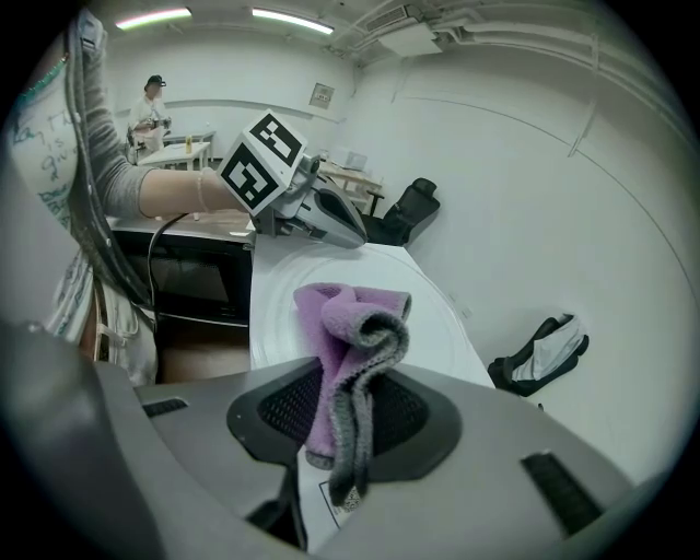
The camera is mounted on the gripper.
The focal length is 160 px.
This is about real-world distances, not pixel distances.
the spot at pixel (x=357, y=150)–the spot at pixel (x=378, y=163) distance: 2.8 ft
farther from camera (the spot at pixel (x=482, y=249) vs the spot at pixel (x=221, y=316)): The spot at pixel (x=482, y=249)
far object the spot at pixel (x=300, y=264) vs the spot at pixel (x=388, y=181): The spot at pixel (x=388, y=181)
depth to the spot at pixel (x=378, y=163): 7.6 ft
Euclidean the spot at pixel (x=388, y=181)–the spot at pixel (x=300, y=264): 8.4 ft
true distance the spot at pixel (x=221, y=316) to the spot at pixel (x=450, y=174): 7.1 ft
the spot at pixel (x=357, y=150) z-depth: 9.0 ft
